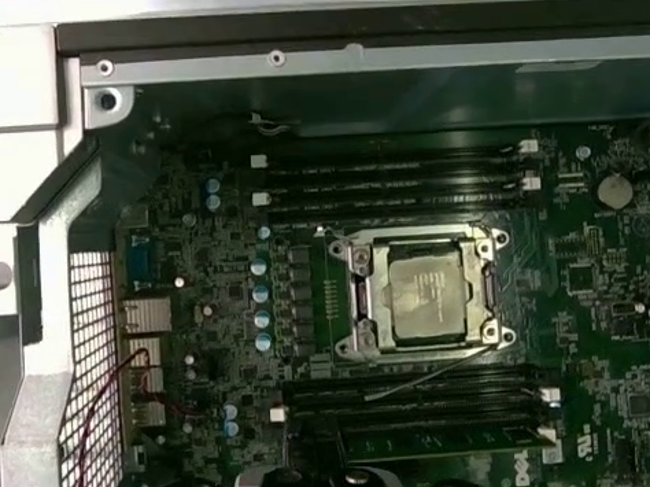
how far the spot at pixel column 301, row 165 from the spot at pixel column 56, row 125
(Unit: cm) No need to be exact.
17 centimetres
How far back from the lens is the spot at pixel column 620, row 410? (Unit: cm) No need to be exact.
33 centimetres
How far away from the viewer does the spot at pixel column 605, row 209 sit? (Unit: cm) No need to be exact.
33 centimetres
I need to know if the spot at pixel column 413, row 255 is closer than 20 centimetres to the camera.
No
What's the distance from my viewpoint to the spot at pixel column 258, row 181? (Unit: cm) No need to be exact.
29 centimetres
